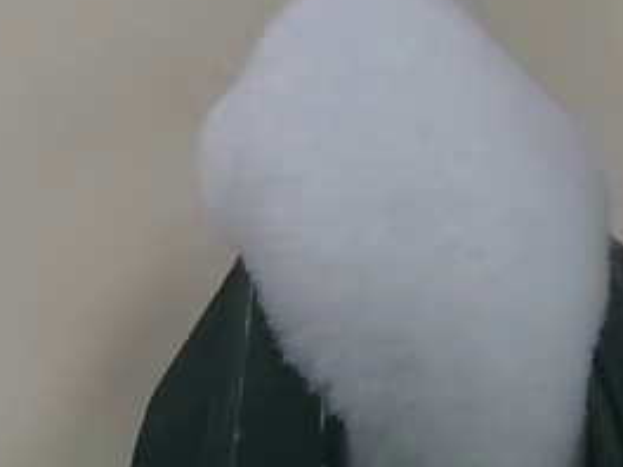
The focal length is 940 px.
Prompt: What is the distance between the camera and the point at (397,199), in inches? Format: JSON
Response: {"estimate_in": 2.7}

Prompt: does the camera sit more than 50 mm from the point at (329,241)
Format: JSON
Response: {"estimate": true}

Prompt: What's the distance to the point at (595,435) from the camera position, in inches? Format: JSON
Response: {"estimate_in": 2.6}

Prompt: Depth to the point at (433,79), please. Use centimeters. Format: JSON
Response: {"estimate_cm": 7.5}

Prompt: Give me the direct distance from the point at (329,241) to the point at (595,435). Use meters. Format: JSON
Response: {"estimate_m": 0.023}

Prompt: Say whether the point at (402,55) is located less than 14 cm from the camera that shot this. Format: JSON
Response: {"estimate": true}

